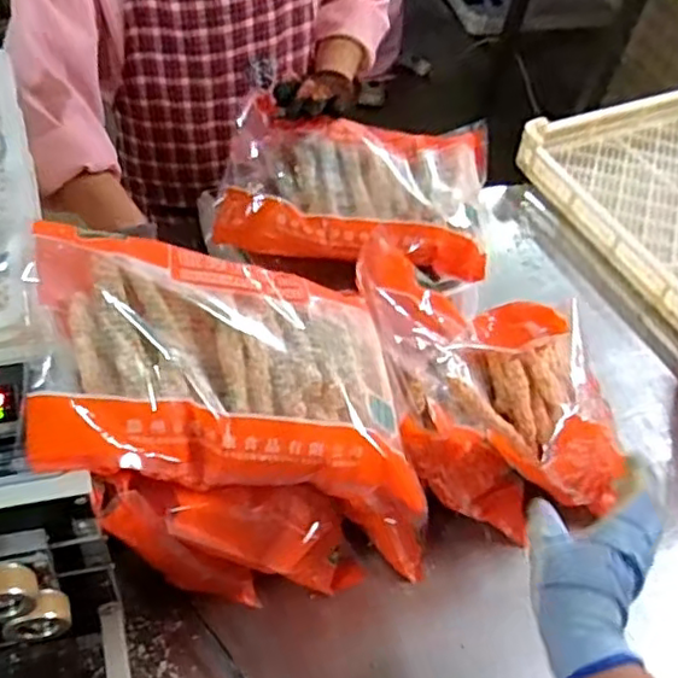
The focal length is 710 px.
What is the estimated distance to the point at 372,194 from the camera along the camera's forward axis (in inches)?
32.62

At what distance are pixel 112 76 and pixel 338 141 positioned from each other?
327 mm

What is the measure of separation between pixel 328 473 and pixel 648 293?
26.10 inches

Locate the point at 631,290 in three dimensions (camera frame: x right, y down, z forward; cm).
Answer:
(38.0, -5.7, 104.3)

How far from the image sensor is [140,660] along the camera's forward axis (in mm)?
611

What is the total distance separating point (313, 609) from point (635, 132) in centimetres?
96.2

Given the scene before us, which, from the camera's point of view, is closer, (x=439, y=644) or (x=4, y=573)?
(x=4, y=573)

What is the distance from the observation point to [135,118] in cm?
97.5

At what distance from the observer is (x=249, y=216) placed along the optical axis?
0.80 metres

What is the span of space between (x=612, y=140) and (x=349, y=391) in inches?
34.63

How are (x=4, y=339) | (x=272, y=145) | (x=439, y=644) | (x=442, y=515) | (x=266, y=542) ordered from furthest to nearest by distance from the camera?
(x=272, y=145) → (x=442, y=515) → (x=439, y=644) → (x=266, y=542) → (x=4, y=339)

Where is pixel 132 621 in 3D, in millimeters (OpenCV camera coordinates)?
(-200, 274, 638)

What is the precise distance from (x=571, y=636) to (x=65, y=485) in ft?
1.20

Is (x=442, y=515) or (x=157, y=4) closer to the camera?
(x=442, y=515)

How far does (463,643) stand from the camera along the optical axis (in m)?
0.67

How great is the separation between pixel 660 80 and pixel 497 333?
2159 mm

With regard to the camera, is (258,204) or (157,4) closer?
(258,204)

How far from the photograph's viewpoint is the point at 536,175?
1.16 meters

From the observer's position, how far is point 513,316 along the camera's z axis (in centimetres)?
71.5

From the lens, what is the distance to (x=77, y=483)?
0.45 metres

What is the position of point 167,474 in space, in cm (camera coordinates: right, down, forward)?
(-12.4, 9.8, 48.8)

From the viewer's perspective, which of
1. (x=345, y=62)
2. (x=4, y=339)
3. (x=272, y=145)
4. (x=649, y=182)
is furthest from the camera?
(x=649, y=182)

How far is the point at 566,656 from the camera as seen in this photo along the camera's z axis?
19.88 inches
